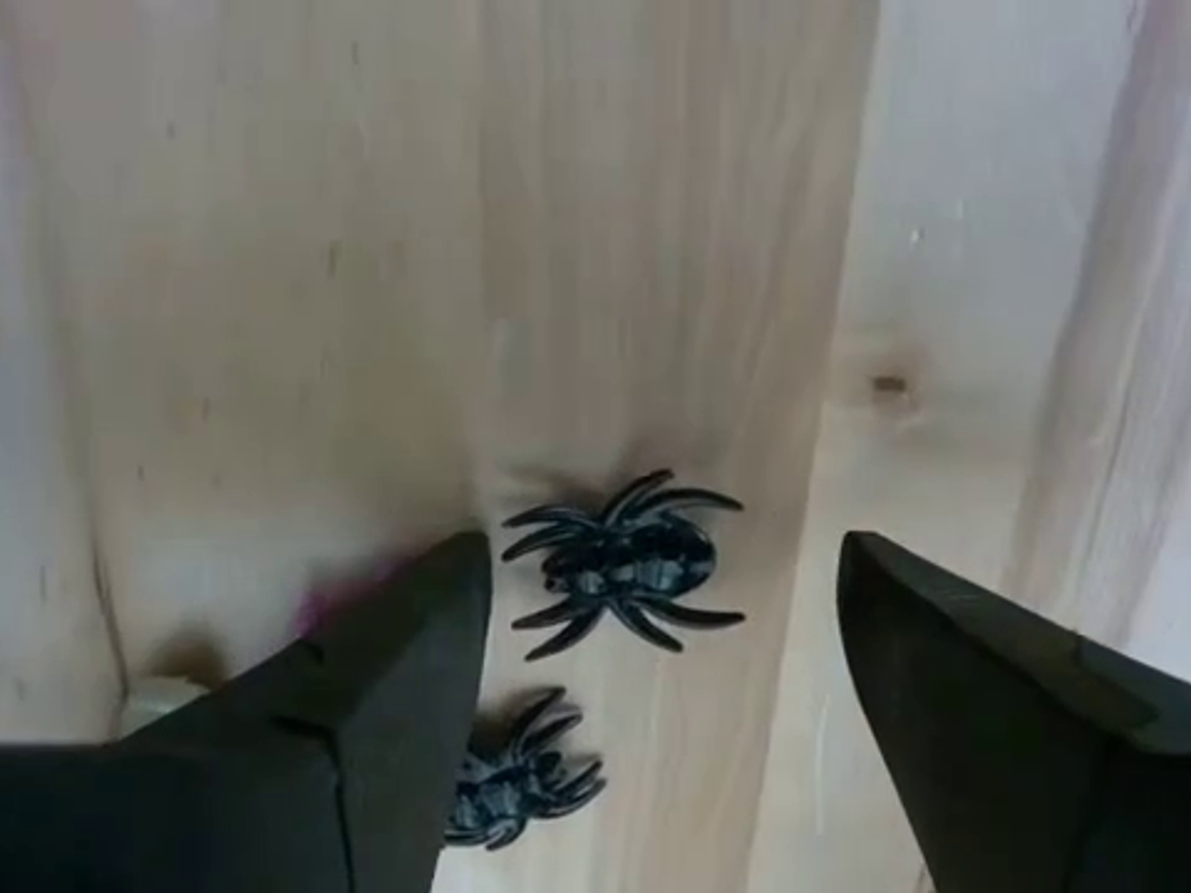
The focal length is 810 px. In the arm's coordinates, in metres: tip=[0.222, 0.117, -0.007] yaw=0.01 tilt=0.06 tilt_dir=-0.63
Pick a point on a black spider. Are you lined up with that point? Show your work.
Black spider: pixel (621, 569)
Where the gripper would land: (682, 571)
Gap right in the picture ≈ -0.009 m
Gap up in the picture ≈ 0.001 m
Picture right, in the arm's axes = (cos(yaw), sin(yaw)) = (cos(0.01), sin(0.01)) = (1.000, 0.010)
Picture up, in the arm's axes = (-sin(yaw), cos(yaw)) = (-0.010, 1.000)
Move = gap right × picture right + gap up × picture up = -0.009 × (1.000, 0.010) + 0.001 × (-0.010, 1.000) = (-0.009, 0.001) m
New position = tip + move = (0.222, 0.117) + (-0.009, 0.001) = (0.213, 0.118) m
Distance to move = √((-0.009)² + 0.001²) = 0.009 m
Lined up (within 0.02 m)? 0.009 < 0.02, so yes
